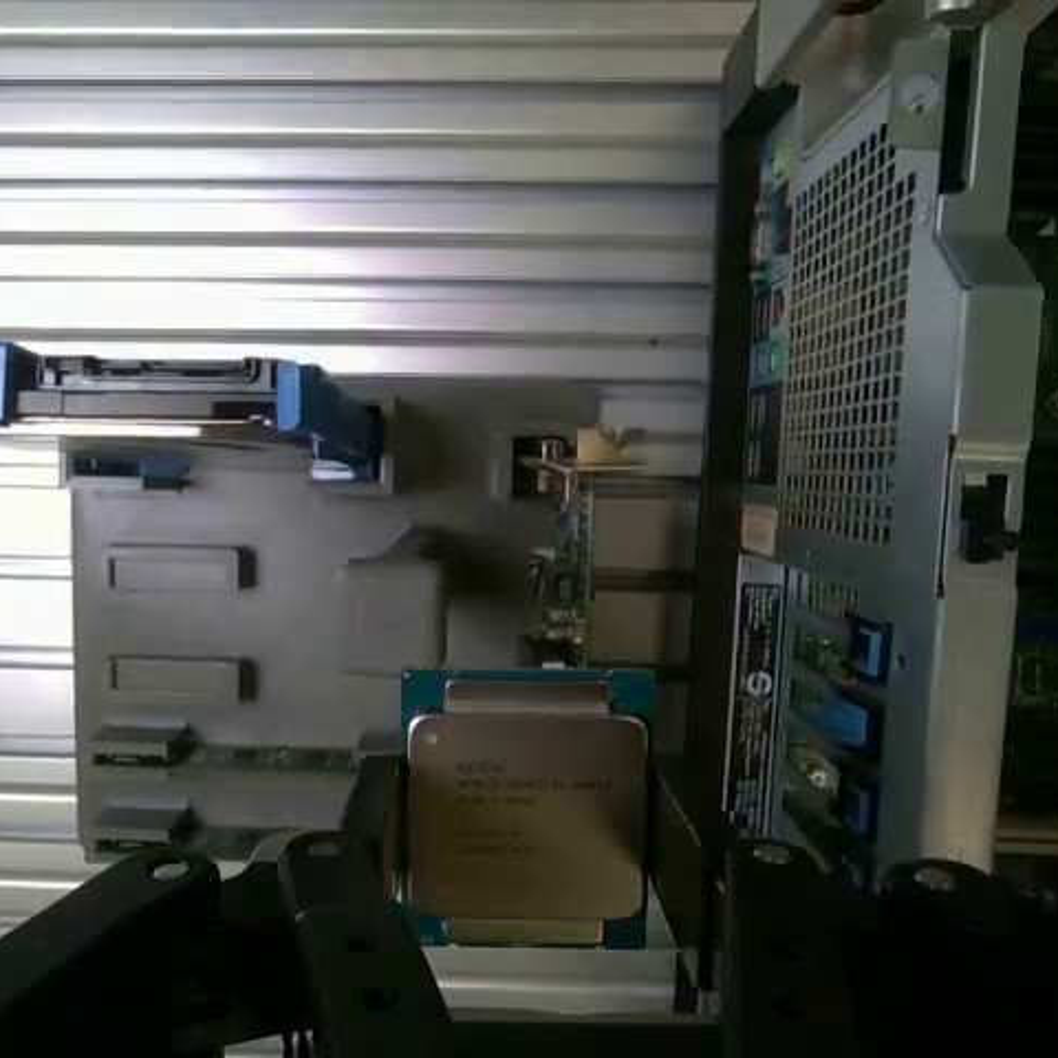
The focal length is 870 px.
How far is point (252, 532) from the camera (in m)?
0.36
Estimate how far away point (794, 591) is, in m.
0.34
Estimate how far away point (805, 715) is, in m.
0.32
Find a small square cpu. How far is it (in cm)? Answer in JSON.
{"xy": [530, 759], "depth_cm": 14.5}
